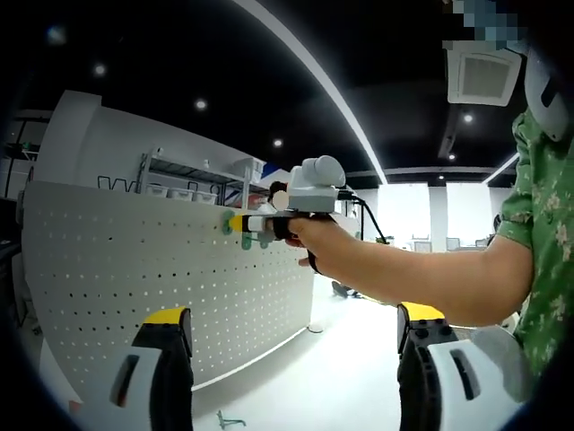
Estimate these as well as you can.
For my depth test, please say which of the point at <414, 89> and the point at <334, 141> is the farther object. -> the point at <334, 141>
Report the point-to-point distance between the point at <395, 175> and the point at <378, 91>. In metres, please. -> That's roughly 3.66m.
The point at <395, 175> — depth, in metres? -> Maybe 5.05m.
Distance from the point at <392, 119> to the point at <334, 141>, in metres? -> approx 1.34m
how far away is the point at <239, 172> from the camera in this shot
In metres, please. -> Around 3.04m.
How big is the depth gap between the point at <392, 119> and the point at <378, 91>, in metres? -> 0.60m behind.
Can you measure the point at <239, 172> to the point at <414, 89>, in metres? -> Somewhere around 3.06m.
